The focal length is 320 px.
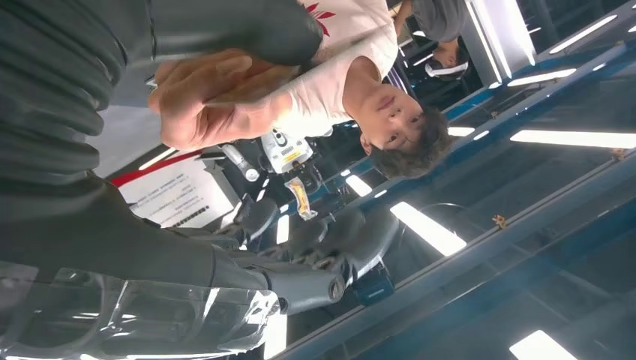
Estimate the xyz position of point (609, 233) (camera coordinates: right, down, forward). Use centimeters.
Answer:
(162.3, 27.5, 177.3)

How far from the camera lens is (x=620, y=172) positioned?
6.270 feet

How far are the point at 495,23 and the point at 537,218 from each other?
8.926ft

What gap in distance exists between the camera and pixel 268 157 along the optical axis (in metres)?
2.126

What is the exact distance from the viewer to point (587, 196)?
1.949m

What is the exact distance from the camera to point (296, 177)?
6.952ft

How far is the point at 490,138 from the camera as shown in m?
3.229

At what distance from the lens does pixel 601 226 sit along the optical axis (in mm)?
1780

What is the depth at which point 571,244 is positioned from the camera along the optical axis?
1815mm

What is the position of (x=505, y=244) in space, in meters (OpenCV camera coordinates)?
(1.204, 0.383, 2.045)

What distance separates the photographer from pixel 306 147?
2.132 meters

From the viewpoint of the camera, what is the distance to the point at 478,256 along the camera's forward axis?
6.787 ft

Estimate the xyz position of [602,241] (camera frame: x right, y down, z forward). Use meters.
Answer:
(1.596, 0.323, 1.785)
